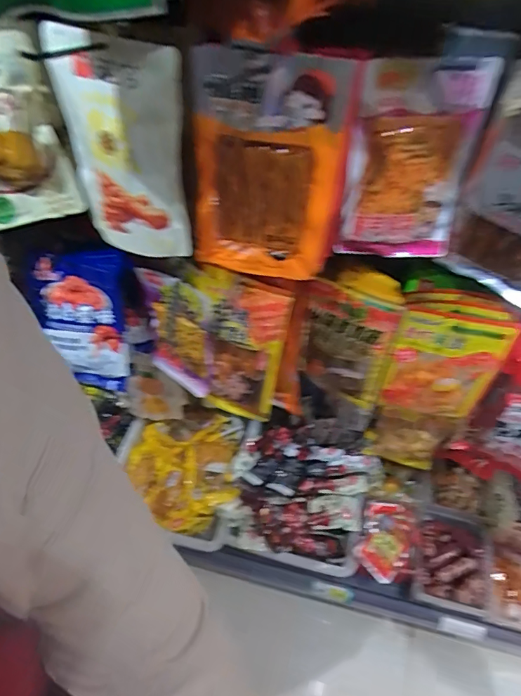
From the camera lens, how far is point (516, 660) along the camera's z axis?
1.085 m

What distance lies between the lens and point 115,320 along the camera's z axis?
765 mm

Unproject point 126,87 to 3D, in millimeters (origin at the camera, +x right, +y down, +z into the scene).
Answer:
(-152, -293, 503)

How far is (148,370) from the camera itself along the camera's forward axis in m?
0.994

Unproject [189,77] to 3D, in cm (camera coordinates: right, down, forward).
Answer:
(-7.7, -29.4, 48.6)

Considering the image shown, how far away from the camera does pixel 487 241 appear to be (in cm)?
59.9

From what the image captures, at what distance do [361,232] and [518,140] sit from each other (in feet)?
0.681

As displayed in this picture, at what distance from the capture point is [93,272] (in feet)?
2.386

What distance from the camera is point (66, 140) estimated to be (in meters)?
0.606

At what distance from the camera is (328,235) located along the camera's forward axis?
0.610 metres

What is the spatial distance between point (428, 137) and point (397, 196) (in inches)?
3.06

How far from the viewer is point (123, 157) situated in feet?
1.782

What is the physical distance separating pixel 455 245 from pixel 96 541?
1.930 ft

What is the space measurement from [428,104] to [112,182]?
402 millimetres

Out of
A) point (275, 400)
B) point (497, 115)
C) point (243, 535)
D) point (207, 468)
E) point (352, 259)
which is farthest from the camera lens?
point (207, 468)

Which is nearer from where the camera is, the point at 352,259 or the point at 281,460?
the point at 352,259

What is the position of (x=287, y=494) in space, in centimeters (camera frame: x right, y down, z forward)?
(6.4, 34.5, 104.9)

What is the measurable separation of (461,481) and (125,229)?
103.6cm

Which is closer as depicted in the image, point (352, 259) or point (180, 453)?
point (352, 259)

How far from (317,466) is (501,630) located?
0.538m

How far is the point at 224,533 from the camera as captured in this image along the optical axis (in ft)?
3.289

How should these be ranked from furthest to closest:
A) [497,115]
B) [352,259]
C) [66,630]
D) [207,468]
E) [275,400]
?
[207,468] → [275,400] → [352,259] → [497,115] → [66,630]
